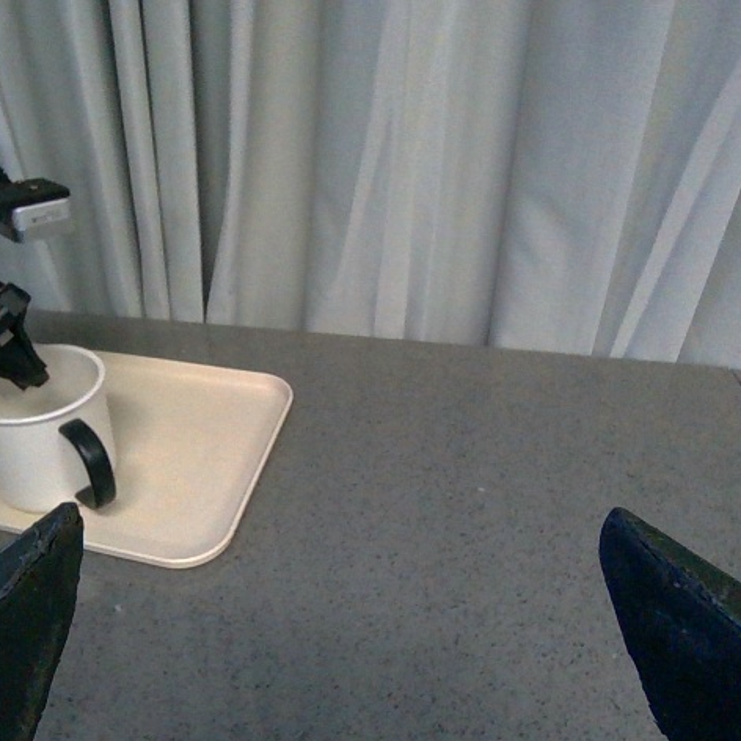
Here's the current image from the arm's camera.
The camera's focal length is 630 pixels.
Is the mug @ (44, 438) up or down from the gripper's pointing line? Down.
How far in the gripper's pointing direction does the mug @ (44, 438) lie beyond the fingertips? 25.0 centimeters.
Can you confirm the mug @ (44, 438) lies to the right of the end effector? No.
